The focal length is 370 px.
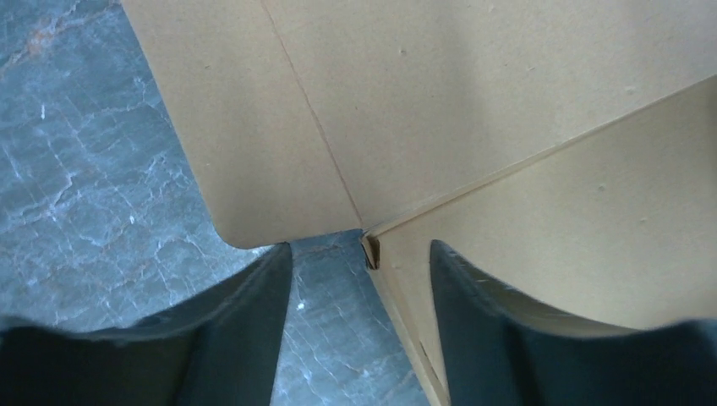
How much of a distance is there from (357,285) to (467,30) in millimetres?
156

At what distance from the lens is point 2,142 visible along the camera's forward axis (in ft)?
0.631

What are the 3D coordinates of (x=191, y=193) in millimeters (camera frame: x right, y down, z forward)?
(-97, -6, 205)

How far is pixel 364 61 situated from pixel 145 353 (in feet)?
0.560

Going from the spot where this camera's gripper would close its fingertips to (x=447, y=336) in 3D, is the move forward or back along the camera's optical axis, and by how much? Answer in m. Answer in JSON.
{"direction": "back", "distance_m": 0.034}

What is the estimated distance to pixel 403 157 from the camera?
0.645ft

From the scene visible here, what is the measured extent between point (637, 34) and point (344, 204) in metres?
0.203

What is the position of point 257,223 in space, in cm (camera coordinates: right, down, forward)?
(-5.7, 1.0, 19.4)

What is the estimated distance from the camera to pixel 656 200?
227 mm

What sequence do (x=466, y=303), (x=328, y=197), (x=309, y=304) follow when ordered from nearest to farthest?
1. (x=466, y=303)
2. (x=328, y=197)
3. (x=309, y=304)

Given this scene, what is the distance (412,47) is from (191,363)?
178 millimetres

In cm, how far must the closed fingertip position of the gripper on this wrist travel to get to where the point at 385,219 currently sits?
5.4

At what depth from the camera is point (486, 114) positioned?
0.203 metres

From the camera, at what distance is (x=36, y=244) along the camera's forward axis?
0.197 meters

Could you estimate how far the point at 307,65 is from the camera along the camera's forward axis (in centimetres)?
18.5

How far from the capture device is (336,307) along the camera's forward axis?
0.719ft

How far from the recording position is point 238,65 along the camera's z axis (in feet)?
0.599

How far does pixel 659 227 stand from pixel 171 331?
0.274m

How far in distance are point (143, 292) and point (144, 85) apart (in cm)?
11.5

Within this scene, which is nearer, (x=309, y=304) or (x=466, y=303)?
(x=466, y=303)

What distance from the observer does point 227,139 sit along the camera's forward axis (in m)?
0.185

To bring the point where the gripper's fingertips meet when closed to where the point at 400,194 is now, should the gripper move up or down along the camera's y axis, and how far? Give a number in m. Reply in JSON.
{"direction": "up", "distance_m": 0.024}

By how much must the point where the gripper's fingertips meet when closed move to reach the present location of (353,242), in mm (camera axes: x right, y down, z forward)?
(-4, 4, 69)

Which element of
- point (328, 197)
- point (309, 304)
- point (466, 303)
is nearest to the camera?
point (466, 303)

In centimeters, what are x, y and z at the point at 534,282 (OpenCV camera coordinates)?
(10.2, 4.7, 21.9)

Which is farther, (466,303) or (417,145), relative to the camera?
(417,145)

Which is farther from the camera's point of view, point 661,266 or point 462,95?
point 661,266
